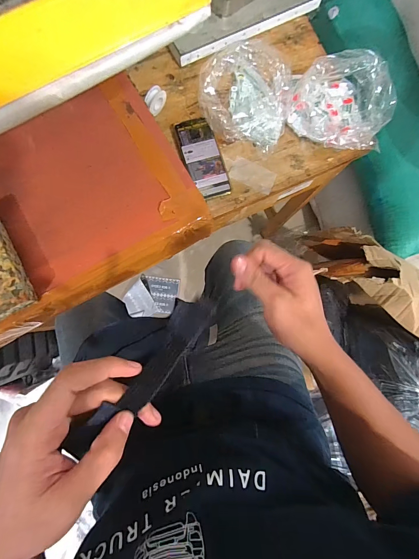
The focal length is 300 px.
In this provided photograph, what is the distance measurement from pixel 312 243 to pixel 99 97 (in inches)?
30.18

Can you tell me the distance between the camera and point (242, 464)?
30.7cm

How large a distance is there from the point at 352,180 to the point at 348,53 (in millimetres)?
548

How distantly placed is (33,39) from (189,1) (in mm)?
101

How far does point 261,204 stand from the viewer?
712 mm

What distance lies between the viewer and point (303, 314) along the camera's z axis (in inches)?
12.04

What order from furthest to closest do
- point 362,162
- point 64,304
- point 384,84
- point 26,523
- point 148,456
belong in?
1. point 362,162
2. point 384,84
3. point 64,304
4. point 148,456
5. point 26,523

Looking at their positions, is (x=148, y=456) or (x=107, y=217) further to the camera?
(x=107, y=217)

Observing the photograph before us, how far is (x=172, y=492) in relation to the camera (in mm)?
300

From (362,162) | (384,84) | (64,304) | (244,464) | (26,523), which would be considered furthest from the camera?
(362,162)

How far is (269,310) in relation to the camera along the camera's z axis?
31.6cm

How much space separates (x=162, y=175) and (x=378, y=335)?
2.727 feet

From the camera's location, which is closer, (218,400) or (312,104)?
(218,400)

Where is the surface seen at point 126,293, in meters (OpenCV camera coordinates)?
(-0.348, 0.058, 1.245)

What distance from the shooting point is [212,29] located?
63.2cm

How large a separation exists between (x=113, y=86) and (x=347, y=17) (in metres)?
0.77

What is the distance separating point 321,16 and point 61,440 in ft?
3.93

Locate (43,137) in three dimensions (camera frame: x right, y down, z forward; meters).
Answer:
(-0.245, -0.211, 0.441)

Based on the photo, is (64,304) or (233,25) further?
(233,25)

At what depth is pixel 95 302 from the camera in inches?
25.34

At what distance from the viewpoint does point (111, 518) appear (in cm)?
30.6

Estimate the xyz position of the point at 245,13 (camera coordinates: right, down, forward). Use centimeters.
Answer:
(7.7, -57.2, 64.1)

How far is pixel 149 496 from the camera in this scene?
0.30 metres
